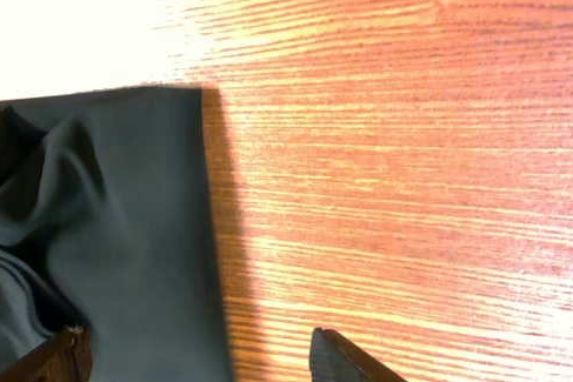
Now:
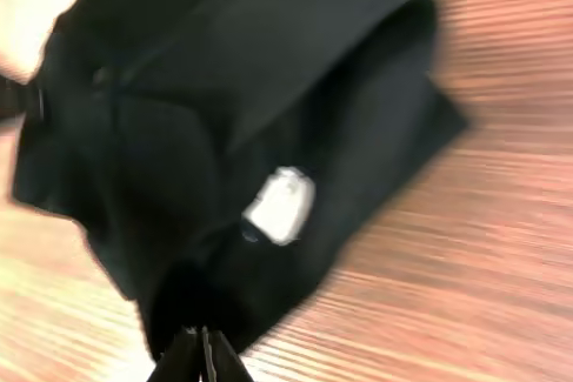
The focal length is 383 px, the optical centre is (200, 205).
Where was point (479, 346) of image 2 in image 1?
[302, 282]
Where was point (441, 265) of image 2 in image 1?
[265, 216]
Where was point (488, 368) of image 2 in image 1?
[311, 299]
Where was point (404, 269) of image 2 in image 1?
[236, 224]
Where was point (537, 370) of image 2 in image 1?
[344, 295]
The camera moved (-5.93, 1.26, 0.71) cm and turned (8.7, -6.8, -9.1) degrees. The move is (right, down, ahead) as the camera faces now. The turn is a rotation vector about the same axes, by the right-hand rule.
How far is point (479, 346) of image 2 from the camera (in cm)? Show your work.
In image 1: (302, 282)
Lens distortion: small
Corrected for the turn = (302, 282) rotated by (-8.7, 6.8, 9.1) degrees = (339, 370)
Disparity in x = 339 - 479 = -140 px
Pixels from centre = 339 - 200 = 139 px
Depth = (focal length * move right - pixels from centre * move ahead) / disparity = (383 * (-5.93) - 139 * 0.71) / (-140) = (-2271.19 - 98.69) / (-140) = -2369.88 / (-140) = 16.9 cm
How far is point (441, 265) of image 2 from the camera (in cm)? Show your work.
In image 1: (265, 216)
Lens distortion: small
Corrected for the turn = (265, 216) rotated by (-8.7, 6.8, 9.1) degrees = (307, 290)
Disparity in x = 307 - 441 = -134 px
Pixels from centre = 307 - 200 = 107 px
Depth = (focal length * move right - pixels from centre * move ahead) / disparity = (383 * (-5.93) - 107 * 0.71) / (-134) = (-2271.19 - 75.97) / (-134) = -2347.16 / (-134) = 17.5 cm
